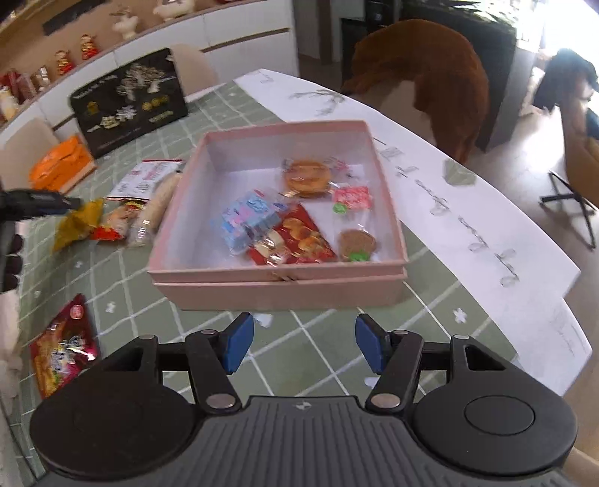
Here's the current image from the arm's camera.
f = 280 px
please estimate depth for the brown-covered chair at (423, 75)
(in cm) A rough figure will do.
66
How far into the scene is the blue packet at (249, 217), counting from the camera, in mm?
267
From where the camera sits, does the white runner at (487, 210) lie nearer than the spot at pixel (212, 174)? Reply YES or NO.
YES.
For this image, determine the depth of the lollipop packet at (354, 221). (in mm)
271
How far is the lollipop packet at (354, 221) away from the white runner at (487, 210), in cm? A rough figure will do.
16
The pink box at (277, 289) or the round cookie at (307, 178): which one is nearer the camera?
pink box
